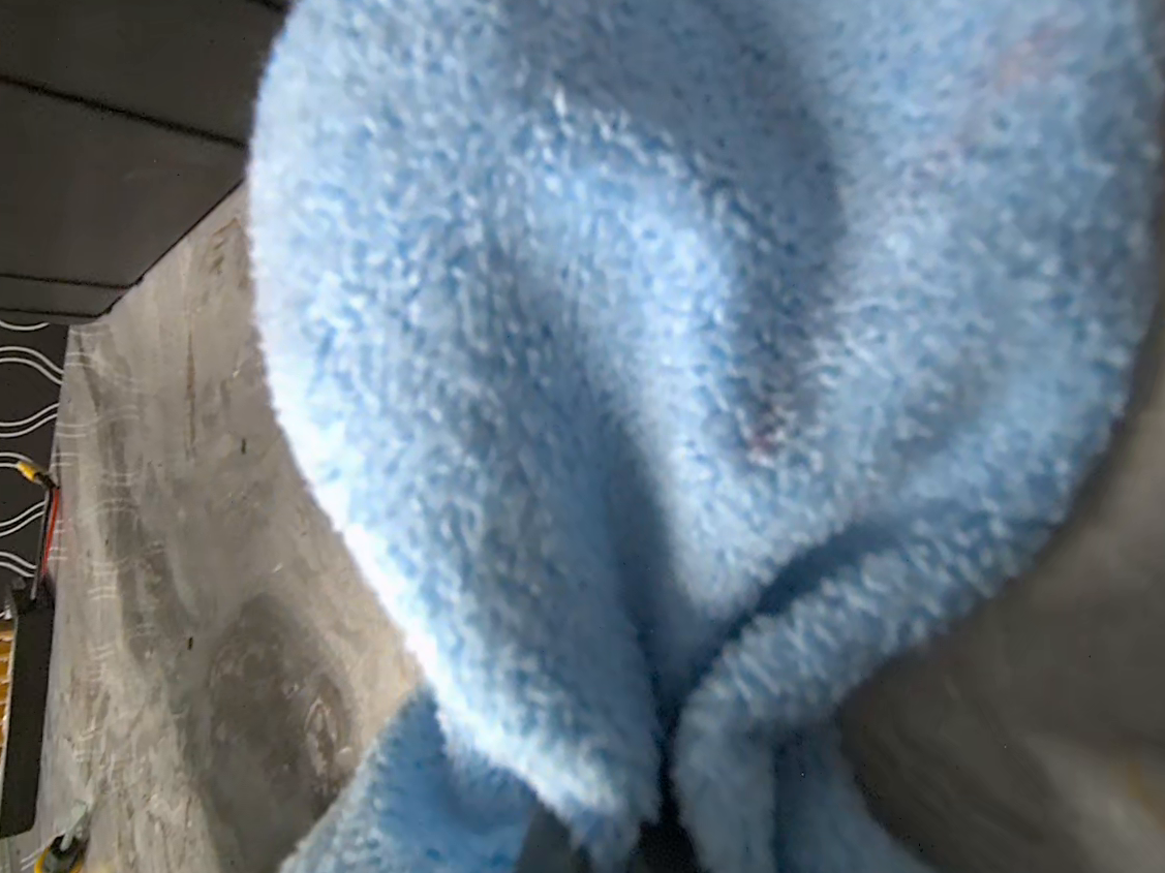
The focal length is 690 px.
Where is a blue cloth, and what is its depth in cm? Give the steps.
Location: (711, 94)
Edge pixels: (271, 381), (1120, 405)
Size in pixels = sqrt((1120 - 271)^2 + (405 - 381)^2) = 849 px
Real size ≈ 9.1 cm
Depth = focal length * real size / size in pixels = 690 * 9.1 / 849 = 7.4 cm
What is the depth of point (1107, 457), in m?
0.07
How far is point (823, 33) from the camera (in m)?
0.07
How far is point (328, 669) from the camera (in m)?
0.18
